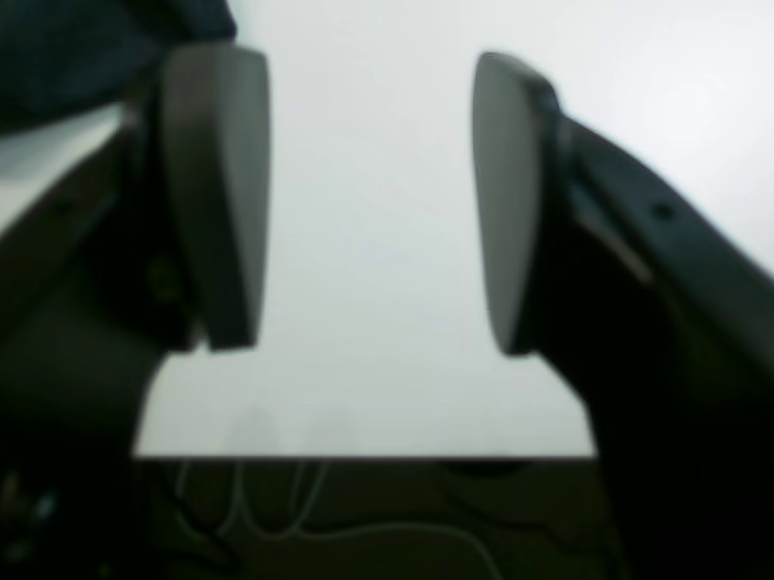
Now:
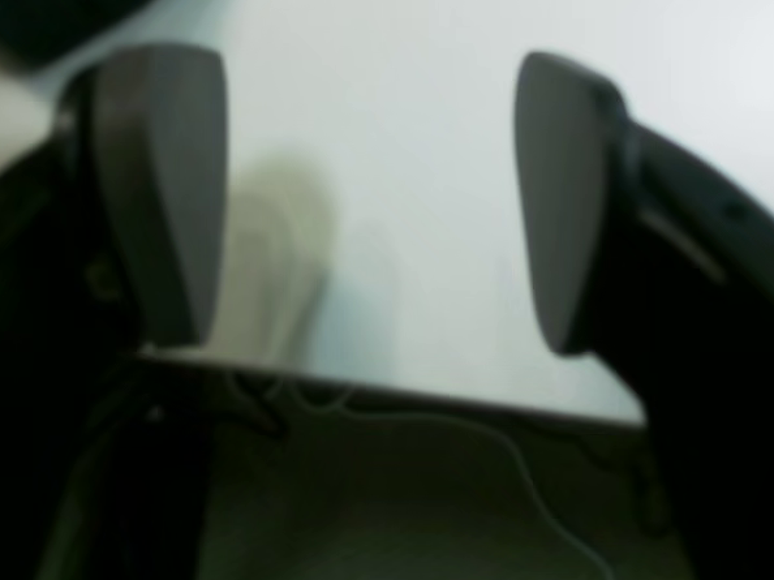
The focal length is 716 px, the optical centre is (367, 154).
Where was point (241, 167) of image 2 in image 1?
hidden
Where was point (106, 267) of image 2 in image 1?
on the gripper
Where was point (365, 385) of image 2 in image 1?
[205, 450]
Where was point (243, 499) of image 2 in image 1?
out of view
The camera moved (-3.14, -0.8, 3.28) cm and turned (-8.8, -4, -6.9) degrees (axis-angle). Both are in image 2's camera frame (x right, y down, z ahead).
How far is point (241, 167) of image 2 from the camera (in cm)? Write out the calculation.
Match in image 1: hidden, so can't triangulate
Estimated depth ≈ 14.5 cm
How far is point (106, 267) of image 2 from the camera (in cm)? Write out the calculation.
Match in image 1: it moves with the camera, so can't triangulate
Estimated depth ≈ 8.7 cm
